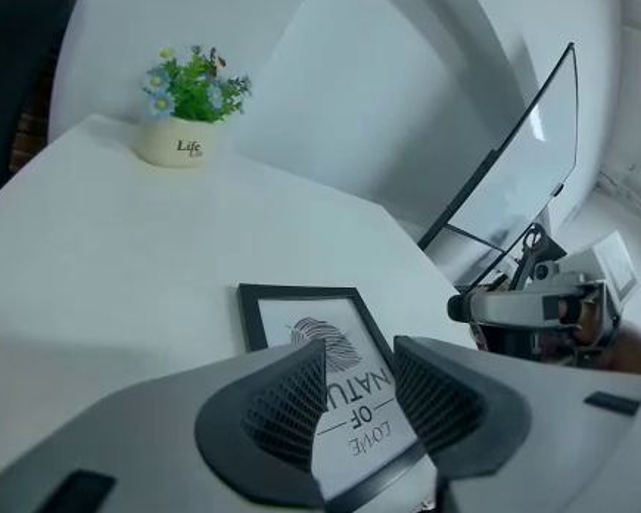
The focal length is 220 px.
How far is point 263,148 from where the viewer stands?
0.627m

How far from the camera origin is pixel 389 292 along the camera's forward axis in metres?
0.353

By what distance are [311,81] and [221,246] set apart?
55.5cm

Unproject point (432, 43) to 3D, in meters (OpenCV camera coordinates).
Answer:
(0.347, -0.714, 0.483)

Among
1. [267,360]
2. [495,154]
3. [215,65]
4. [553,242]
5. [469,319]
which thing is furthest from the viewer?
[553,242]

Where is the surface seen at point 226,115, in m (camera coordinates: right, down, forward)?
(-0.160, -0.220, 0.312)

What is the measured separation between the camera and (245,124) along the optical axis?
55.8 centimetres

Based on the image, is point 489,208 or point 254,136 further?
point 489,208

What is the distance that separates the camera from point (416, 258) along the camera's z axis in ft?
1.734

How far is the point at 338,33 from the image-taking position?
43.2 centimetres

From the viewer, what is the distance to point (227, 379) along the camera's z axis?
2.98 inches

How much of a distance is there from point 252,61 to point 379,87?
1.455ft

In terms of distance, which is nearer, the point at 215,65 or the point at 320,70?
the point at 215,65

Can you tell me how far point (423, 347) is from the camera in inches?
3.50

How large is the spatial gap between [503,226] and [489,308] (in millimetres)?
1266

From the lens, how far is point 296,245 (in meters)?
0.326

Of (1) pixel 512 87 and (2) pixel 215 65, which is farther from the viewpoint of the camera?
(1) pixel 512 87

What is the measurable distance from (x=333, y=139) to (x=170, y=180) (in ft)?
1.786

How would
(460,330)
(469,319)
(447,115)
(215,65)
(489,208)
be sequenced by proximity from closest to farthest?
1. (469,319)
2. (215,65)
3. (460,330)
4. (447,115)
5. (489,208)

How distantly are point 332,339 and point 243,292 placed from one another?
0.322 feet

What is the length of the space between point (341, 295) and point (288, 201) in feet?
0.736

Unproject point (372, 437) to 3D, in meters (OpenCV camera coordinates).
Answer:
(0.037, 0.153, 0.159)

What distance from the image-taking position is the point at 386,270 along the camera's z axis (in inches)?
15.87
